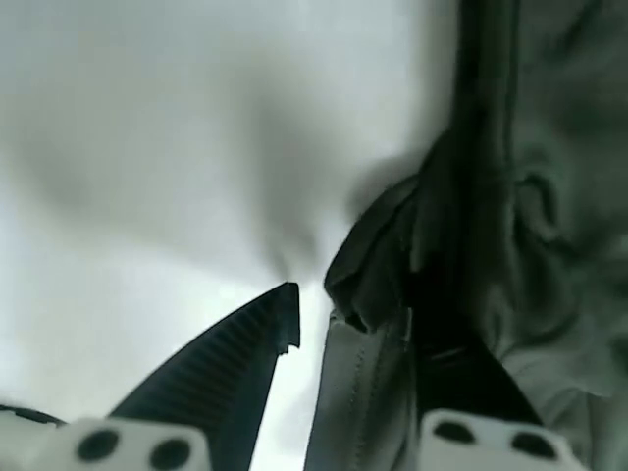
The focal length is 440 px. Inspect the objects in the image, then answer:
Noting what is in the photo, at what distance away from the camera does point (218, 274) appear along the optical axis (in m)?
0.124

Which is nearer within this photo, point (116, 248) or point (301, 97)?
point (301, 97)

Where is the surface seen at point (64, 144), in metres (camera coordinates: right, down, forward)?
(-0.062, -0.022, 0.106)

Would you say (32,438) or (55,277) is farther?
(32,438)

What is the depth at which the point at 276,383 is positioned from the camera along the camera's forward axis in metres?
0.143

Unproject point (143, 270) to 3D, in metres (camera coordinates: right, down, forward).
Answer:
(-0.051, 0.010, 0.125)

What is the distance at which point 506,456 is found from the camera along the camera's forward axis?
0.234ft

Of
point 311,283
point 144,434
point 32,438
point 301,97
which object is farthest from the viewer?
point 32,438

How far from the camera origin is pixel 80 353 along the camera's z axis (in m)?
0.143

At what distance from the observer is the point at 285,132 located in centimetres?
10.1

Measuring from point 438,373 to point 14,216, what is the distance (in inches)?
4.56

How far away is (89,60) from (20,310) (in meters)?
0.085

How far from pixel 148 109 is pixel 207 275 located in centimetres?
4.7

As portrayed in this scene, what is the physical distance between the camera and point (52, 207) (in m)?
0.117

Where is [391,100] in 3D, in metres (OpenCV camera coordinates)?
(0.015, -0.030, 0.097)

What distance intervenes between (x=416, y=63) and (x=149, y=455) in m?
0.088

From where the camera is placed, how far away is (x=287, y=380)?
0.465 feet

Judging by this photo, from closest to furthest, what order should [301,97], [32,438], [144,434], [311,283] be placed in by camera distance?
[144,434]
[301,97]
[311,283]
[32,438]

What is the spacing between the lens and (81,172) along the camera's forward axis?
11.0 cm

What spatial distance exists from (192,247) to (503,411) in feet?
0.275

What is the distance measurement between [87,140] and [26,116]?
0.58 inches

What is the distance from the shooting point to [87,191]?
11.4cm

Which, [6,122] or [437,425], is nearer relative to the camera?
[437,425]
